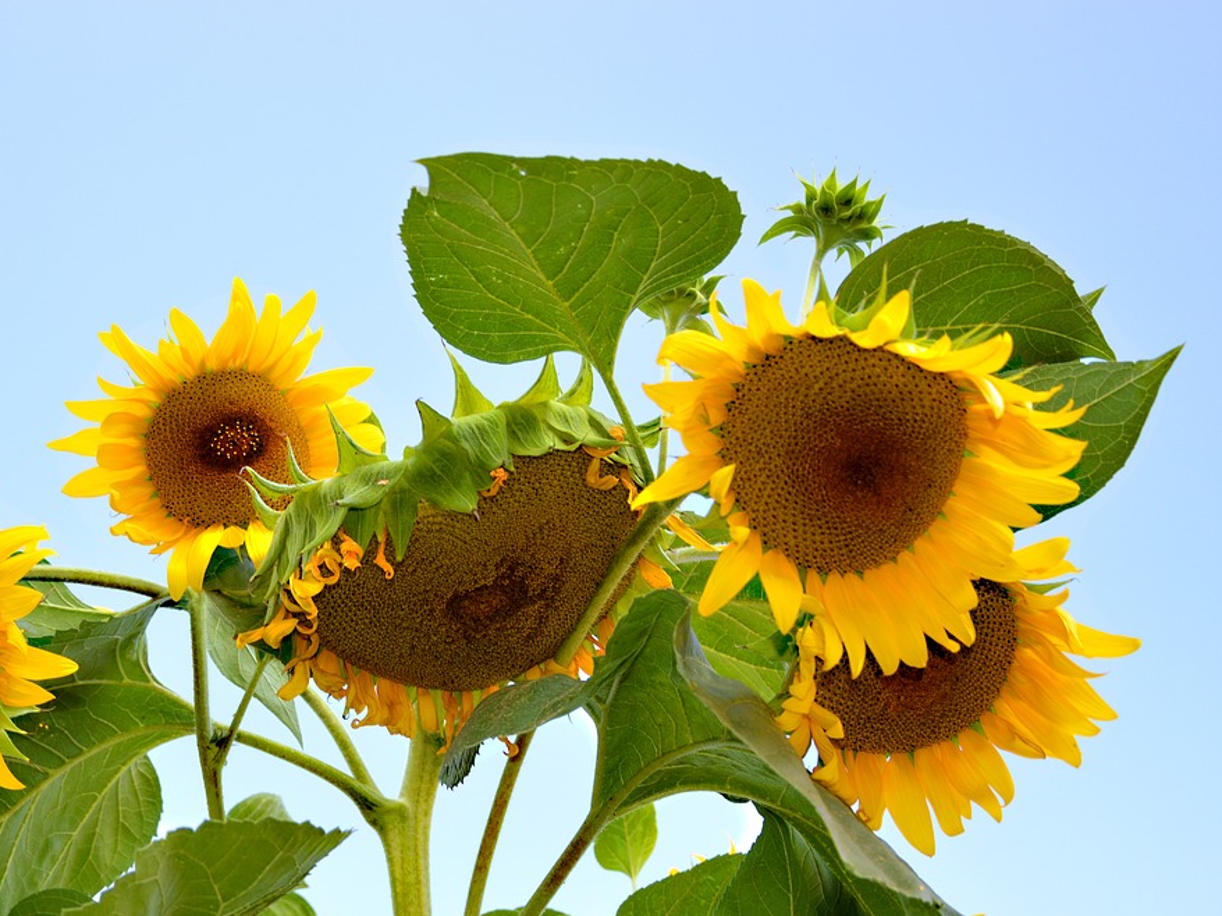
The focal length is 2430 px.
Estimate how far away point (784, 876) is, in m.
0.971
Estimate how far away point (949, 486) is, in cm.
88.8
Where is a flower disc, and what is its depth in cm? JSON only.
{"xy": [483, 581], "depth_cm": 93.8}
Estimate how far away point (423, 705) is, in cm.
100.7
